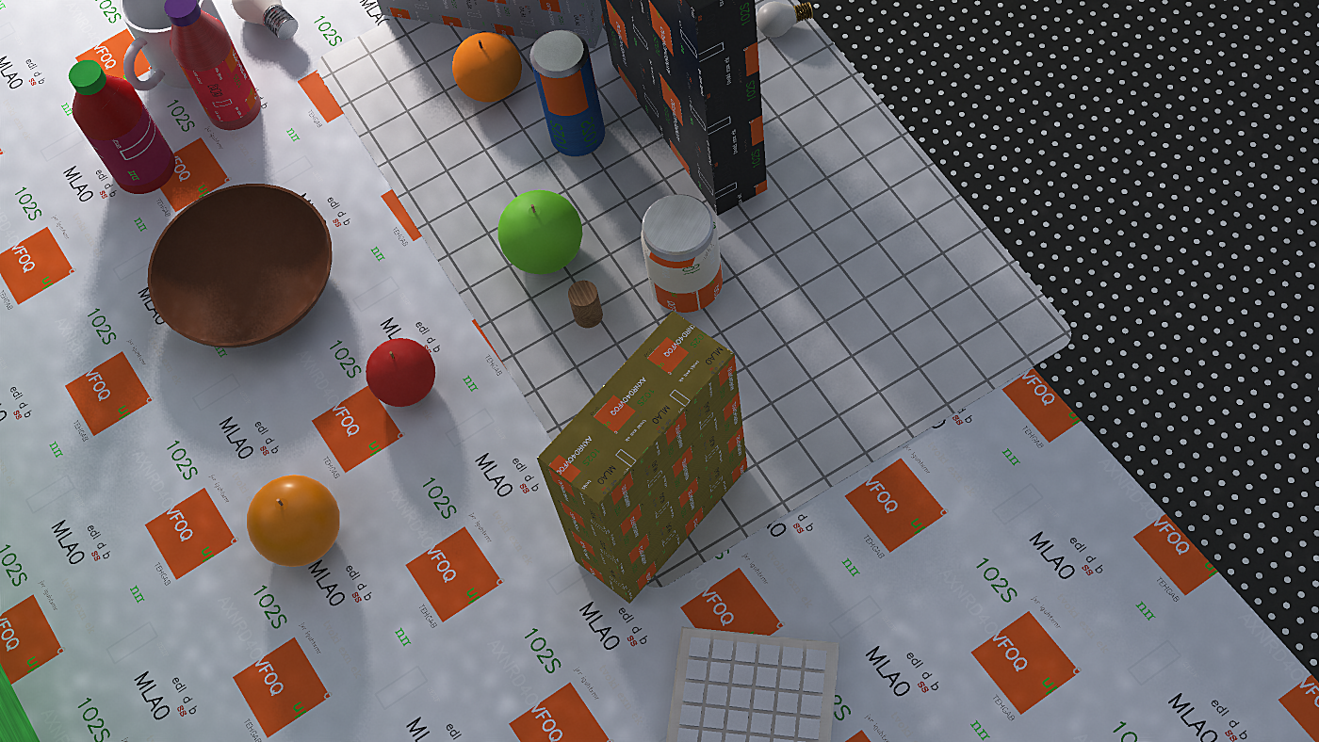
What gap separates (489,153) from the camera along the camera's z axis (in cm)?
167.9

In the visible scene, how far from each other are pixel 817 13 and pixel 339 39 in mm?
1288

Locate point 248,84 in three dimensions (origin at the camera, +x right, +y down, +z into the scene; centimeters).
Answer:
(-40.0, -27.9, 169.5)

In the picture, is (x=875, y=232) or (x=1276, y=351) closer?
(x=875, y=232)

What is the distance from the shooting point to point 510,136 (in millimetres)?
1687

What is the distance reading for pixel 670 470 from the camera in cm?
134.9

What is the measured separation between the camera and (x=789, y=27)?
1.70 metres

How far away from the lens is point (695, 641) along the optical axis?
1.42 m

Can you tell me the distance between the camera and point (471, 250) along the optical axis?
163.2 centimetres

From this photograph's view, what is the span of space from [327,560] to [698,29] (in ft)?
1.81

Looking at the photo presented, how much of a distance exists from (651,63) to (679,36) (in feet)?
0.45

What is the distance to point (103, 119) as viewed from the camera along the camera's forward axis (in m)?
1.60

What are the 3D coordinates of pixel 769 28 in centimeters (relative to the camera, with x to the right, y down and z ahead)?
(10.6, -33.2, 168.8)

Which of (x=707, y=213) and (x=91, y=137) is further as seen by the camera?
(x=91, y=137)

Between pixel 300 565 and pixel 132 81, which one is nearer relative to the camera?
pixel 300 565

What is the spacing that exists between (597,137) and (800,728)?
0.60 m

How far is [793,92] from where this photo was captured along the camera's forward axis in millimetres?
1679

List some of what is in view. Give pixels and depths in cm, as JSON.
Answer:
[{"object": "bottle", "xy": [212, 65], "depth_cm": 163.4}, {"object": "bulb", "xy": [268, 16], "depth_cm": 174.0}]
